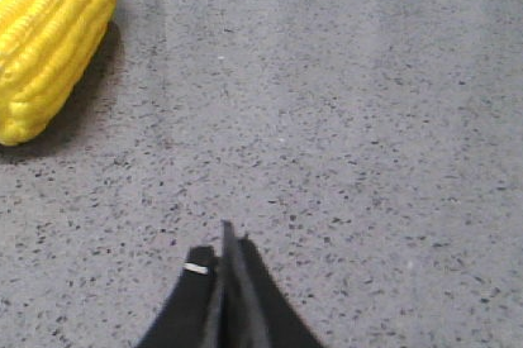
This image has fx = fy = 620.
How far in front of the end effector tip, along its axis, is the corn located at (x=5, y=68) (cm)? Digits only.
12.2
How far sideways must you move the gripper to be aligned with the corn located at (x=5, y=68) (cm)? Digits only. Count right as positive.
-8.0
